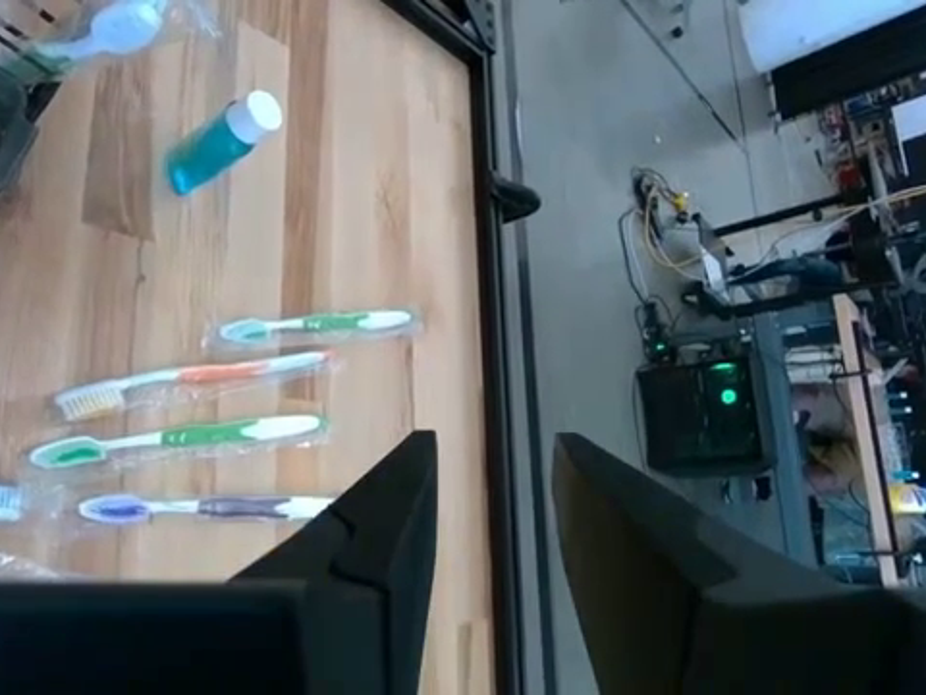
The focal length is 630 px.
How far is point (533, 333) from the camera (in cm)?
236.8
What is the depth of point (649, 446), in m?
2.939
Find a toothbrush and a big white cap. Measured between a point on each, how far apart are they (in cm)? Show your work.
Toothbrush: at (70, 452), depth ≈ 31.0 cm
Big white cap: at (253, 114), depth ≈ 33.0 cm
Offset in the image plane ≈ 19.5 cm
Depth offset = 33.0 − 31.0 = 2.0 cm
Straight-line distance = √(offset in the image plane² + depth offset²) = √(19.5² + 2.0²) = 19.6 cm
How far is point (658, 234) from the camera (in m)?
3.488
